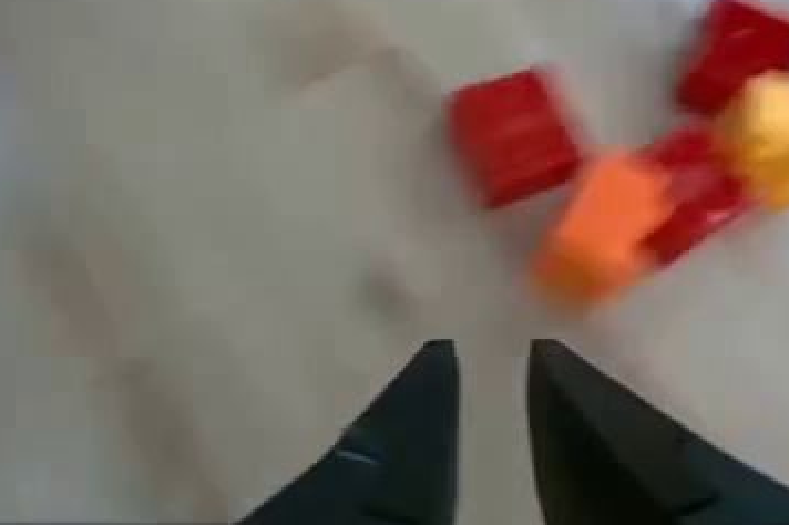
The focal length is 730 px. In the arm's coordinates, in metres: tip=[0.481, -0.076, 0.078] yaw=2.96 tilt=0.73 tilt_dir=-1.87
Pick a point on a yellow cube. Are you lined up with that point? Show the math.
Yellow cube: pixel (787, 127)
Going straight down, the gripper lands at: (442, 440)
Offset right in the image ≈ 0.093 m
Offset up in the image ≈ 0.083 m
Image right, in the arm's axes = (cos(yaw), sin(yaw)) = (cos(2.96), sin(2.96)) = (-0.984, 0.181)
Image up, in the arm's axes = (-sin(yaw), cos(yaw)) = (-0.181, -0.984)
Move = offset right * image right + offset up * image up = 0.093 * (-0.984, 0.181) + 0.083 * (-0.181, -0.984) = (-0.107, -0.065) m
Goal = tip + move = (0.481, -0.076) + (-0.107, -0.065) = (0.374, -0.141) m
Length of the move = sqrt((-0.107)^2 + (-0.065)^2) = 0.125 m
Lined up (within 0.02 m)? 0.125 >= 0.02, so no
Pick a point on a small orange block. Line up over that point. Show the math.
Small orange block: pixel (590, 260)
Going straight down, the gripper lands at: (442, 440)
Offset right in the image ≈ 0.033 m
Offset up in the image ≈ 0.041 m
Image right, in the arm's axes = (cos(yaw), sin(yaw)) = (cos(2.96), sin(2.96)) = (-0.984, 0.181)
Image up, in the arm's axes = (-sin(yaw), cos(yaw)) = (-0.181, -0.984)
Move = offset right * image right + offset up * image up = 0.033 * (-0.984, 0.181) + 0.041 * (-0.181, -0.984) = (-0.040, -0.034) m
Goal = tip + move = (0.481, -0.076) + (-0.040, -0.034) = (0.441, -0.110) m
Length of the move = sqrt((-0.040)^2 + (-0.034)^2) = 0.052 m
Lined up to begin with (within 0.02 m)? 0.052 >= 0.02, so no
